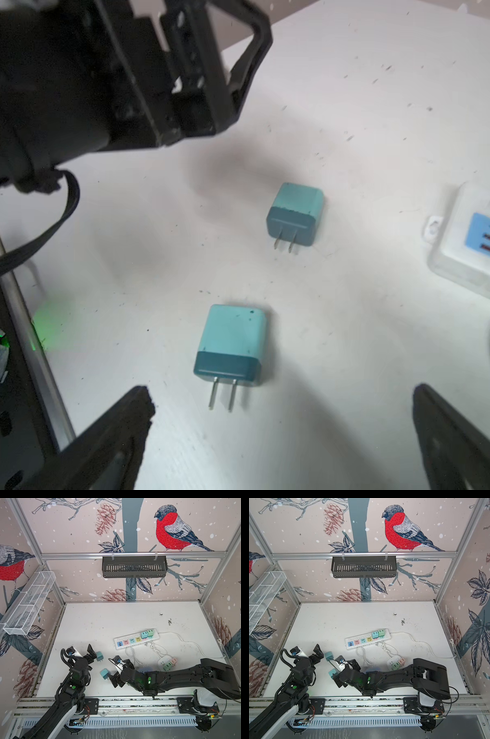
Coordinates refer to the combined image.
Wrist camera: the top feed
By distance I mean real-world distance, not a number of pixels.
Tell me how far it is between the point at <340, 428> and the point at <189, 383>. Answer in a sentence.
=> The point at <189, 383> lies at a distance from the point at <340, 428> of about 106 mm.
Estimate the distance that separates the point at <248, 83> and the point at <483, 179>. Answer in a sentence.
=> Going straight from the point at <248, 83> to the point at <483, 179> covers 251 mm.
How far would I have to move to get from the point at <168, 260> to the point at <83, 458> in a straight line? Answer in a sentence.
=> distance from the point at <168, 260> to the point at <83, 458> is roughly 195 mm
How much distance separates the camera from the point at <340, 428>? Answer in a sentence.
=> In camera coordinates, the point at <340, 428> has a depth of 169 mm.
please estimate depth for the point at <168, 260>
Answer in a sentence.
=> From the lens, the point at <168, 260> is about 261 mm away.
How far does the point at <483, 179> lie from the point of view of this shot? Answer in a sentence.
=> Along the camera's viewing axis, the point at <483, 179> is 240 mm out.
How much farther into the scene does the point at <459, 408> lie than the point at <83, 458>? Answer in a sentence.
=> Taking the point at <83, 458> as the reference, the point at <459, 408> is farther away by 88 mm.
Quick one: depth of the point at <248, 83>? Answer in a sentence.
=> From the lens, the point at <248, 83> is about 144 mm away.
